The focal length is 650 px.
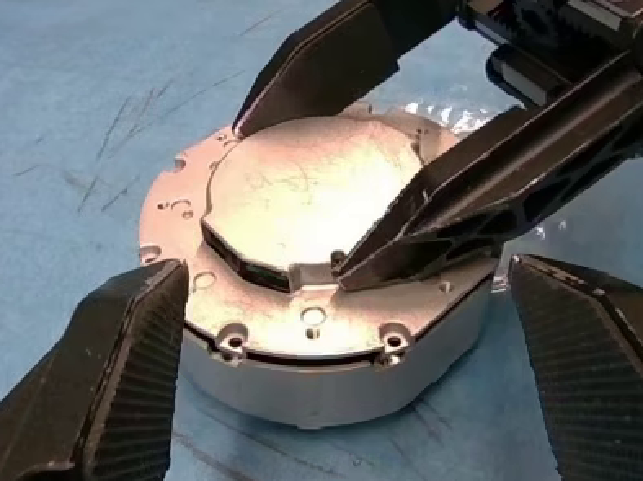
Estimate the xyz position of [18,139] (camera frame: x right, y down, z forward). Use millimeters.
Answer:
(-123, -41, 254)

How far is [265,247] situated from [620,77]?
0.265 feet

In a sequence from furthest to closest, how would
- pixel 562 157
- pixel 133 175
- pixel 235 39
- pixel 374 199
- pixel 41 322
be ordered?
pixel 235 39 > pixel 133 175 > pixel 41 322 > pixel 374 199 > pixel 562 157

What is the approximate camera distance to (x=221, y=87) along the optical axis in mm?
278

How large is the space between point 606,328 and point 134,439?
5.7 centimetres

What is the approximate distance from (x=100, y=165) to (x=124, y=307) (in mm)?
173

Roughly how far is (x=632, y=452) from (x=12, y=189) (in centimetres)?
22.0

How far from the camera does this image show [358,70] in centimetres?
17.3

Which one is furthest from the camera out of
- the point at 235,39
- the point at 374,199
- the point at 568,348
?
the point at 235,39

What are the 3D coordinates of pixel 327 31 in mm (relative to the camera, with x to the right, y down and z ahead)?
(1, -53, 163)

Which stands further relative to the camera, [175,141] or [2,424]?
[175,141]

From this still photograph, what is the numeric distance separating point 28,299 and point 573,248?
0.166 metres

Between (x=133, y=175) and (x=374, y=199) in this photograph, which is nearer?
(x=374, y=199)

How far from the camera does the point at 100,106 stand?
0.886ft

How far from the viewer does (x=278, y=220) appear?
14.5cm

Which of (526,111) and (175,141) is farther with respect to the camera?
(175,141)

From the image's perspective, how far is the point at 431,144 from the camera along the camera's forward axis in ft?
0.550

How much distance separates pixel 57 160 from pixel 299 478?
160 millimetres

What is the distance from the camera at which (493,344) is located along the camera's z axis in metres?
0.172

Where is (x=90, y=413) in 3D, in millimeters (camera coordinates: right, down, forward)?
(-24, 18, 66)

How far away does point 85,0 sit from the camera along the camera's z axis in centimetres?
35.2

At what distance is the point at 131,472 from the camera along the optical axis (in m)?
0.073

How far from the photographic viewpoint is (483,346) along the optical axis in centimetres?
17.2
